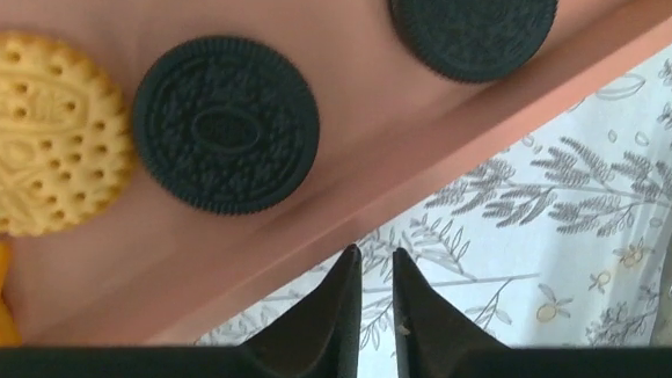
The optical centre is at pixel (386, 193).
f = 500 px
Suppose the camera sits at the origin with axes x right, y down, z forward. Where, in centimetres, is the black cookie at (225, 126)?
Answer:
(-4.5, -1.9, 14.0)
